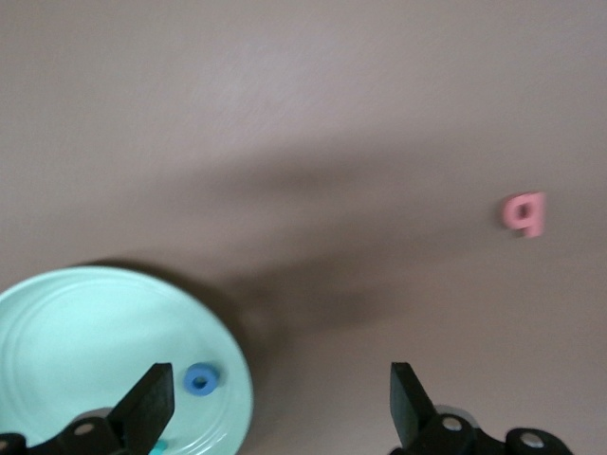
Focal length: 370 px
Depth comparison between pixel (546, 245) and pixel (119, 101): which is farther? pixel (546, 245)
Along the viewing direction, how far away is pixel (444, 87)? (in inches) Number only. 9.4
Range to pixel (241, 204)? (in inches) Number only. 9.9
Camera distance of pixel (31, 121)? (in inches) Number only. 9.0
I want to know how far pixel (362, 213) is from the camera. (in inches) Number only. 10.1
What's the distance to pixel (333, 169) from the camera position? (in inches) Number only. 9.8
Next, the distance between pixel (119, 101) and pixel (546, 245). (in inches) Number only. 12.3
